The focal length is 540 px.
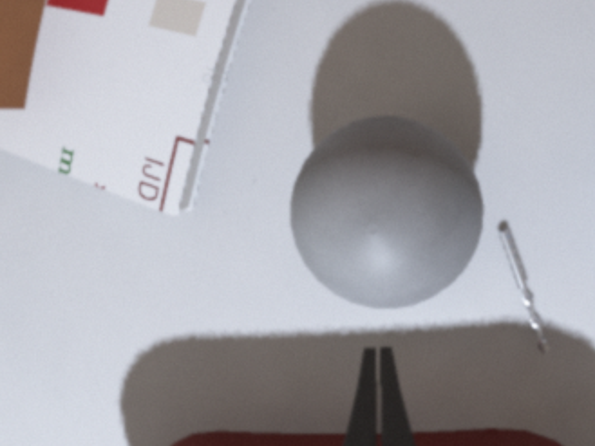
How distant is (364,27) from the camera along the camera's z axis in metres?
0.209

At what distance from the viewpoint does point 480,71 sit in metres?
0.199

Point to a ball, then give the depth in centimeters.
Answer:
(386,212), 15.3 centimeters

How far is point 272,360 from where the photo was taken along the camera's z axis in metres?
0.245

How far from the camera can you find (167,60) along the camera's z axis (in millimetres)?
219

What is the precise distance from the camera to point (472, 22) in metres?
0.197

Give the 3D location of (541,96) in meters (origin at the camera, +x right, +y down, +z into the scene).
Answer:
(0.095, -0.051, 0.194)

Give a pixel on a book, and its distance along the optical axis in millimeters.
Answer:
[111, 38], 226 millimeters

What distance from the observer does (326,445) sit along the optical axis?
233mm

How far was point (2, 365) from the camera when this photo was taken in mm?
301

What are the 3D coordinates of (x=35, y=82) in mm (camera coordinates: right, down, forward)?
(-130, -69, 241)

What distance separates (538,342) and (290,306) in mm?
109

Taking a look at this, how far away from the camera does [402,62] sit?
0.680 feet
